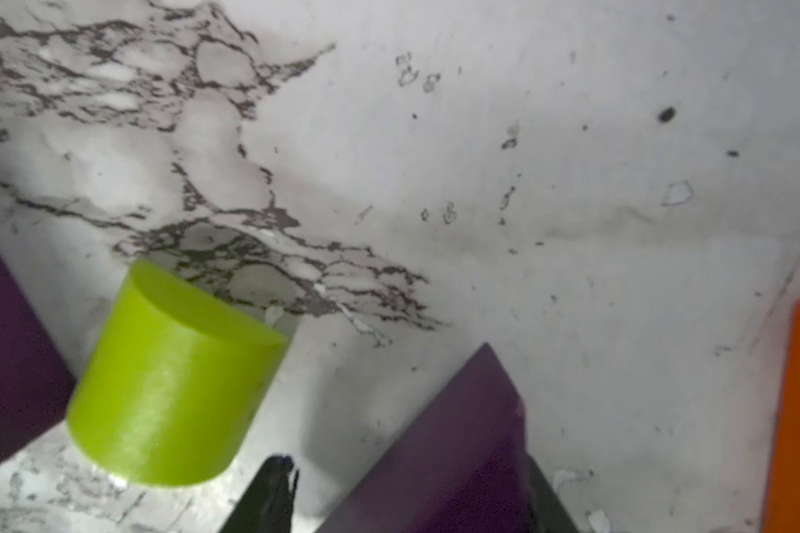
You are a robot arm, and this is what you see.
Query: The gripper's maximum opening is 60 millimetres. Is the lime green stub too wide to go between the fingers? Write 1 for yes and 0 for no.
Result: 0
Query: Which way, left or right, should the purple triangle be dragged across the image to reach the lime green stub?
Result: Left.
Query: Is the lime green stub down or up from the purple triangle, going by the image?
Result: Up.
